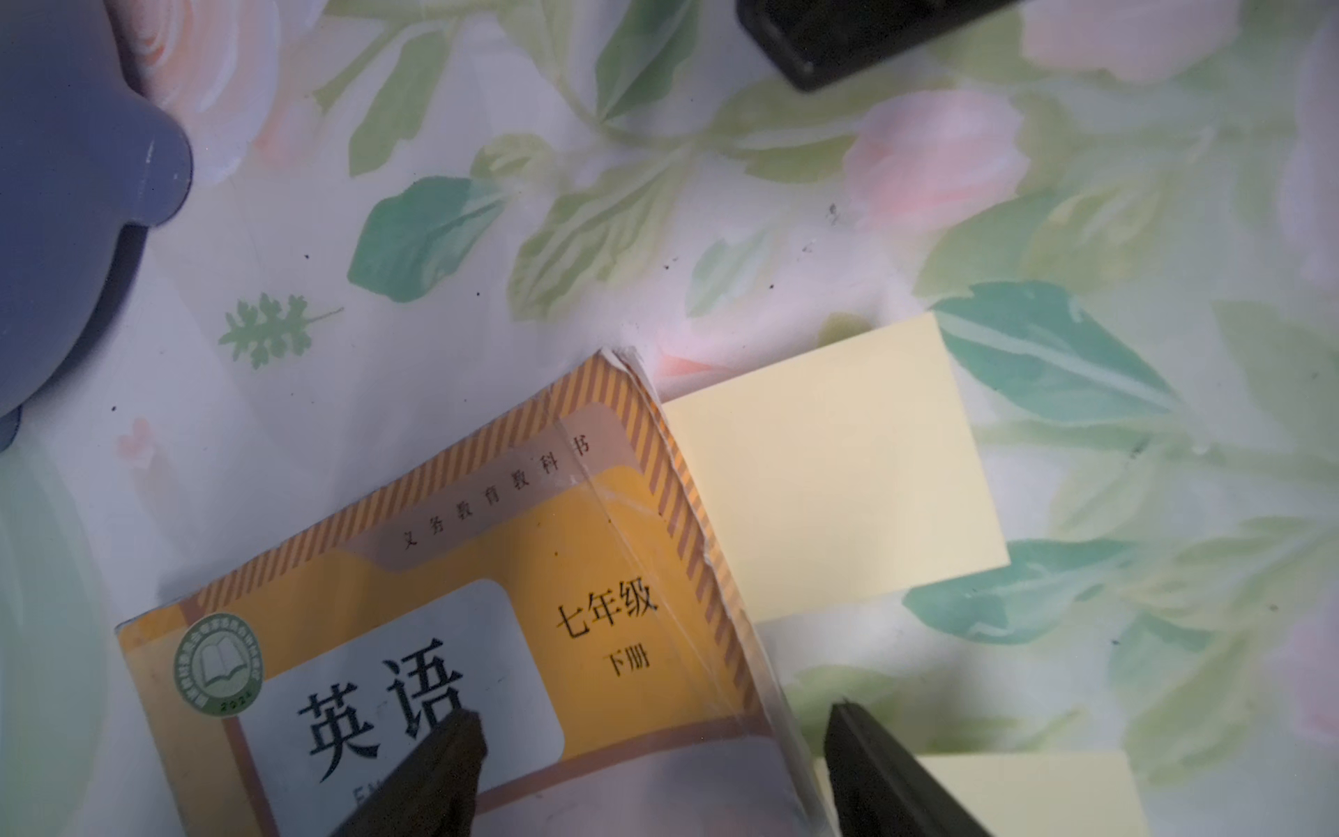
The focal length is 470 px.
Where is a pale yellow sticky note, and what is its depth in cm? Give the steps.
Position in the image: (830, 448)
Endpoints: (710, 518), (972, 437)
Size in the image = sqrt((972 - 710)^2 + (518 - 437)^2) = 274 px
Physical size: about 6.1 cm
Depth = focal length * physical size / size in the image = 470 * 6.1 / 274 = 10.5 cm
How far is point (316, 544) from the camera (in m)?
0.141
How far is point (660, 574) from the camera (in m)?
0.117
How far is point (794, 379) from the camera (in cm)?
11.1
